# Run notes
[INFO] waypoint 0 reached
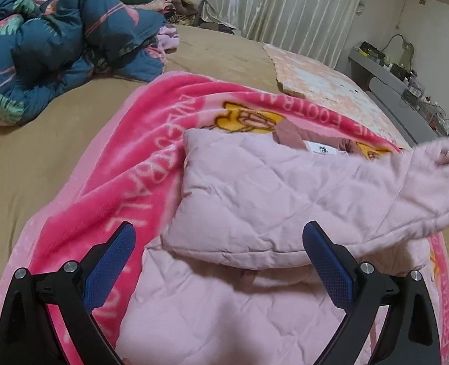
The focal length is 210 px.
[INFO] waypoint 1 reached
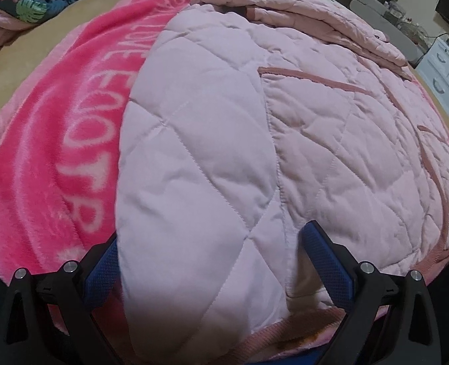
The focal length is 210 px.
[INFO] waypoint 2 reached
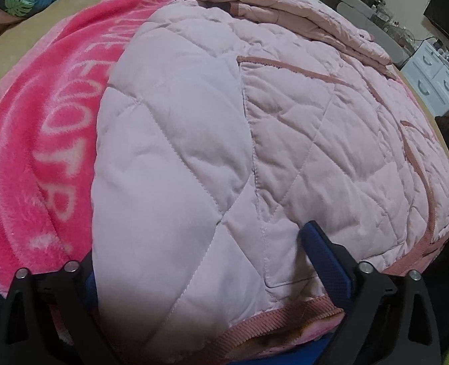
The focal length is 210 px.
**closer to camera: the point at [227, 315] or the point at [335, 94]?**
The point at [227, 315] is closer.

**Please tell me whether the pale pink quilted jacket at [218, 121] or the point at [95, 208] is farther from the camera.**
The pale pink quilted jacket at [218, 121] is further away.

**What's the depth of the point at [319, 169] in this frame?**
Looks like 11.0 cm.

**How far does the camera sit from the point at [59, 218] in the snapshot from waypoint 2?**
It's 8.7 cm away.

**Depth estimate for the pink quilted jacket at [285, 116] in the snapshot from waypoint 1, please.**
Maybe 12.2 cm.

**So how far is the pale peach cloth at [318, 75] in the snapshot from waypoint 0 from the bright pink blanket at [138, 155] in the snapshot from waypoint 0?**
My estimate is 108.0 cm.

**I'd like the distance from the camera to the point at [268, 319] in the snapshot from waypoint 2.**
About 8.4 cm.

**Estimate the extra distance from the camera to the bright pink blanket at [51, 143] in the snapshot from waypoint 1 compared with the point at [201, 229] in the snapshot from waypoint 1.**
My estimate is 3.3 cm.

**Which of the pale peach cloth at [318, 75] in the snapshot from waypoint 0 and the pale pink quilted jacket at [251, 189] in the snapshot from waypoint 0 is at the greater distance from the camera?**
The pale peach cloth is more distant.

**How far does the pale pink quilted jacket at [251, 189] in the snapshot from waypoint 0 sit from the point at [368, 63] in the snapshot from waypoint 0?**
That's roughly 259.3 cm.

